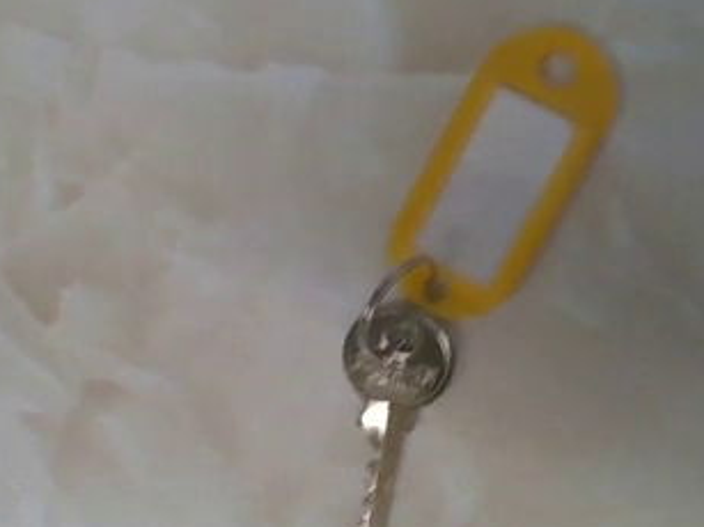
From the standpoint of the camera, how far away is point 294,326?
0.152 meters

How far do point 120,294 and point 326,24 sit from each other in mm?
57

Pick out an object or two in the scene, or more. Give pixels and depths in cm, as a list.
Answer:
- key (379, 425): 15.1 cm
- yellow tag (498, 179): 15.0 cm

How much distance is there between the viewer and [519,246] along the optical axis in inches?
5.89

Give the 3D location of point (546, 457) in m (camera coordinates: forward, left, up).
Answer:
(0.150, -0.032, -0.032)

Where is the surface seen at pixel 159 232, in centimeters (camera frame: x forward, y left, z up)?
(15.4, 3.3, 0.5)

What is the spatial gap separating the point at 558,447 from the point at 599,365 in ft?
0.049

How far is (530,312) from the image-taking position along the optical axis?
150 millimetres

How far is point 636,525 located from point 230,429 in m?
0.069

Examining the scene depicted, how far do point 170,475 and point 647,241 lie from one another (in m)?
0.088

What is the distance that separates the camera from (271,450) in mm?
153

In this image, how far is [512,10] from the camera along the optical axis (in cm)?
14.9

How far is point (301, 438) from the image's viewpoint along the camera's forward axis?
0.500 ft

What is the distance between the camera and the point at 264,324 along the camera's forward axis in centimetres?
15.3

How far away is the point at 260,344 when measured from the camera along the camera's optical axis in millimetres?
153
